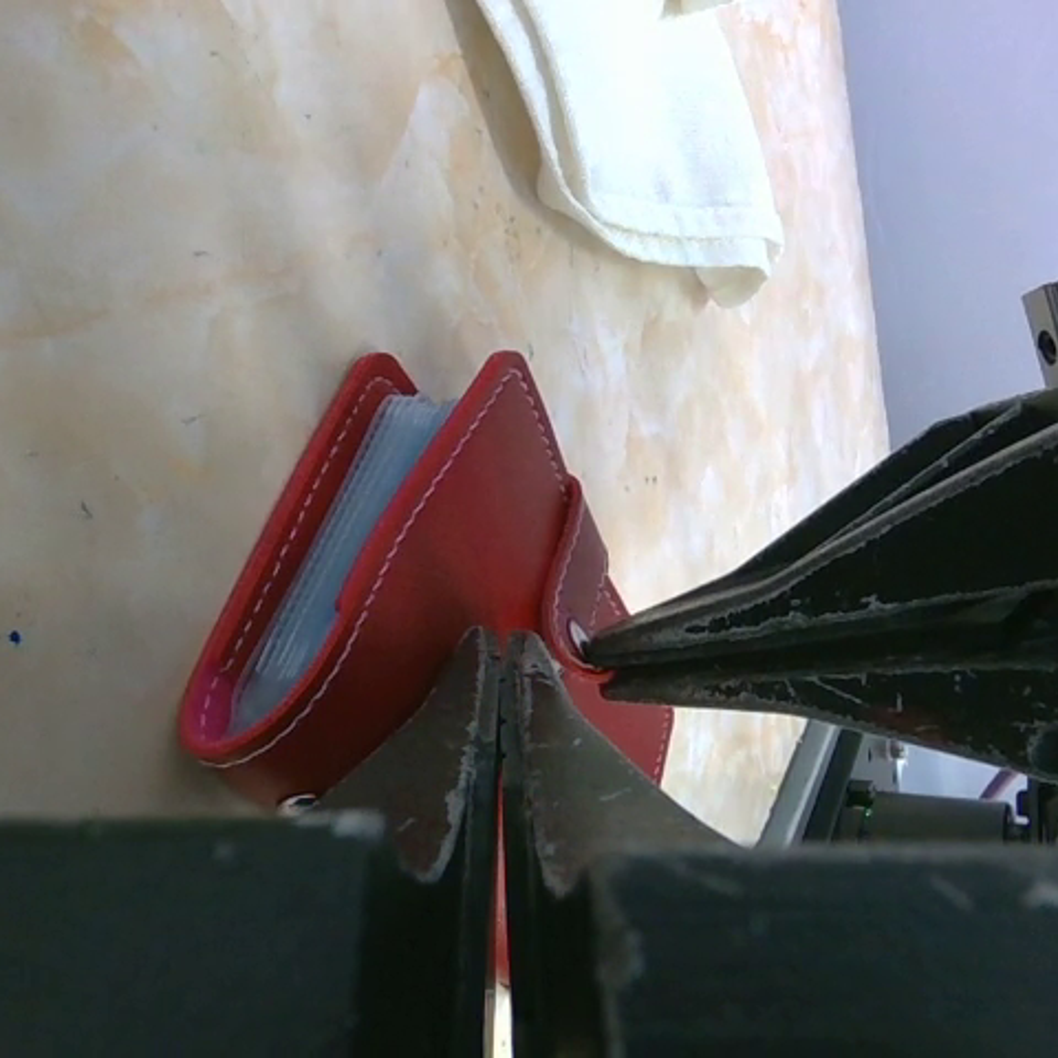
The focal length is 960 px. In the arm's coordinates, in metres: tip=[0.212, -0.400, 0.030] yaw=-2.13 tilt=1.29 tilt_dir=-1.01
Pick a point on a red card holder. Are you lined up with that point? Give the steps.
Red card holder: at (481, 552)
Going straight down, the gripper lands at: (500, 652)
Offset right in the image ≈ -0.004 m
Offset up in the image ≈ 0.015 m
Image right, in the arm's axes = (cos(yaw), sin(yaw)) = (cos(-2.13), sin(-2.13)) = (-0.531, -0.848)
Image up, in the arm's axes = (-sin(yaw), cos(yaw)) = (0.848, -0.531)
Move = offset right · image right + offset up · image up = -0.004 · (-0.531, -0.848) + 0.015 · (0.848, -0.531) = (0.015, -0.005) m
New position = tip + move = (0.212, -0.400) + (0.015, -0.005) = (0.227, -0.405) m
Length of the move = √(0.015² + (-0.005)²) = 0.016 m
Lined up (within 0.02 m)? 0.016 < 0.02, so yes
